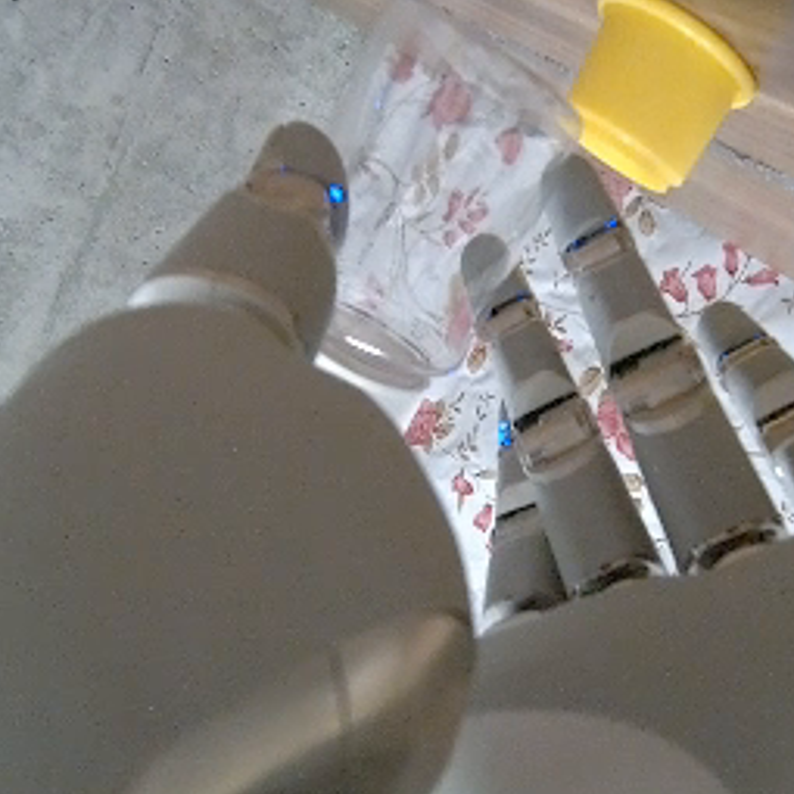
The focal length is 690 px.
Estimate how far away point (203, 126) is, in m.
0.753
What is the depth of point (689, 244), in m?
0.566
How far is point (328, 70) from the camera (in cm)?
81.5
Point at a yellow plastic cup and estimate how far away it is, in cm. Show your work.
Location: (667, 76)
Endpoints: (595, 44), (707, 138)
Apparent size = √((707 − 595)² + (138 − 44)²) = 146 px
True size ≈ 4.1 cm
Depth = focal length × true size ÷ apparent size = 690 × 4.1 ÷ 146 = 19.4 cm
